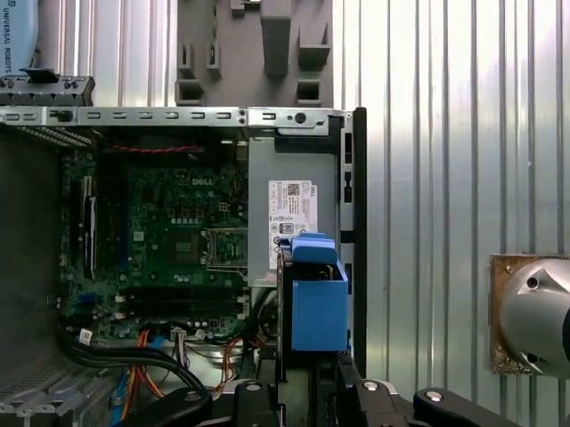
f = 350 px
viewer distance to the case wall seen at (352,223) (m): 0.300
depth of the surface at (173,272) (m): 0.445
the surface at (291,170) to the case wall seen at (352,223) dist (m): 0.070
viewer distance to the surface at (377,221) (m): 0.468
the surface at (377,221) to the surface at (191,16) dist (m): 0.368
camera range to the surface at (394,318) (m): 0.466
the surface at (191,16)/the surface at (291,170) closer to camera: surface at (291,170)
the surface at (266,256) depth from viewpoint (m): 0.308
